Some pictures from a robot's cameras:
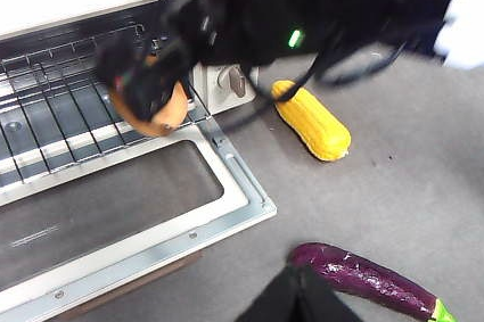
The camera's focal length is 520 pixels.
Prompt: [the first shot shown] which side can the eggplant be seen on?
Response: right

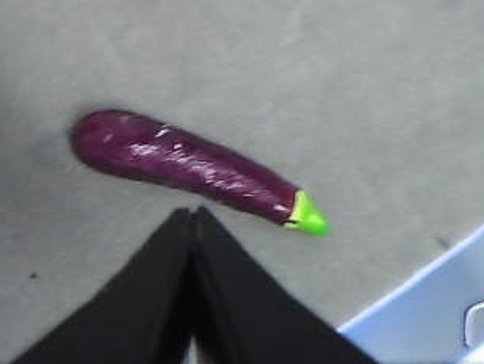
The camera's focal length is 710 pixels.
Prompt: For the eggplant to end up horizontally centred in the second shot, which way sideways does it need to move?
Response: right

